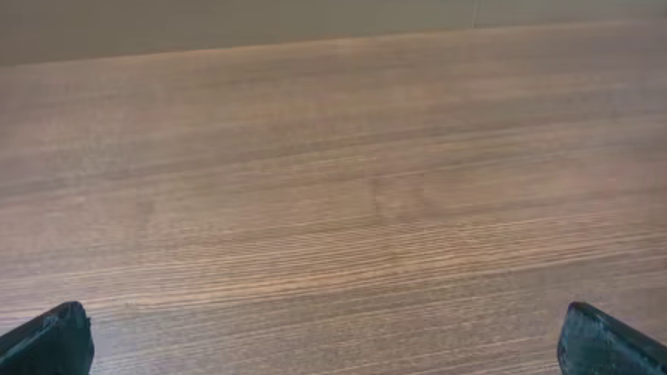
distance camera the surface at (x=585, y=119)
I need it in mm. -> ~438 mm
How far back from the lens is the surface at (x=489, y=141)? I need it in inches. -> ~16 in
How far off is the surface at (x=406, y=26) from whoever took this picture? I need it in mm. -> ~591 mm
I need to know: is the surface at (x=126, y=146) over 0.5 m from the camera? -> no
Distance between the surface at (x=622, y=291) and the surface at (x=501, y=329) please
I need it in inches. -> ~3 in
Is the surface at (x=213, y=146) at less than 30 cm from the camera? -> no
